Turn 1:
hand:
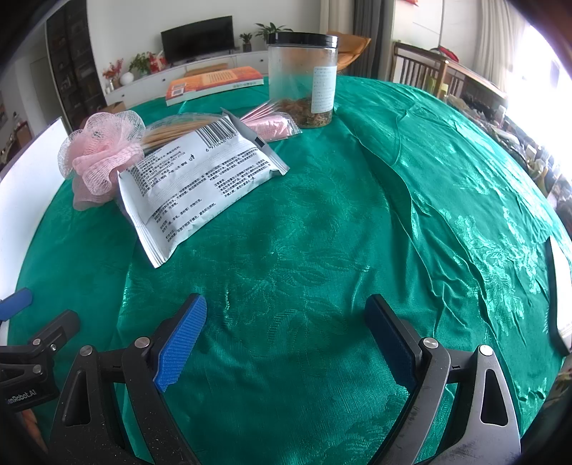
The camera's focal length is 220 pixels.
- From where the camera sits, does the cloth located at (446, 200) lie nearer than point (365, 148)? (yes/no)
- Yes.
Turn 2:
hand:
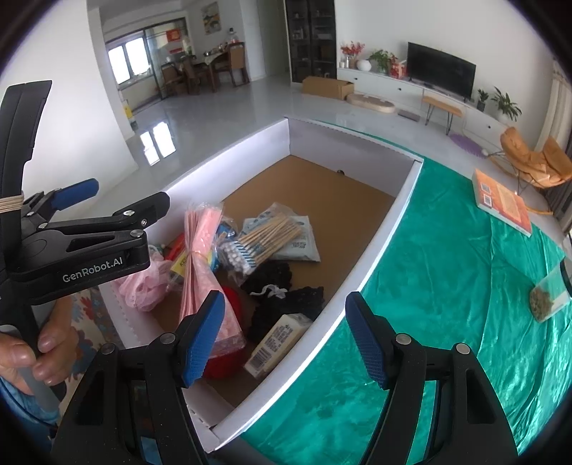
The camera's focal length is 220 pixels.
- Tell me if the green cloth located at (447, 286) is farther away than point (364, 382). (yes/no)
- Yes.
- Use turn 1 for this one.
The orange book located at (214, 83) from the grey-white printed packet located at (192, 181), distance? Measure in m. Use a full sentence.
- A straight line from the orange book located at (214, 83) to the grey-white printed packet located at (192, 181) would be 0.349 m long.
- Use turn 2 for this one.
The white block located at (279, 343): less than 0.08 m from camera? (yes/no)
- No.
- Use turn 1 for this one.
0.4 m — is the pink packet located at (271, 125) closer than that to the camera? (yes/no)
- Yes.
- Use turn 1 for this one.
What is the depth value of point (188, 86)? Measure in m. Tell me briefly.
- The range from the camera to point (188, 86) is 0.355 m.
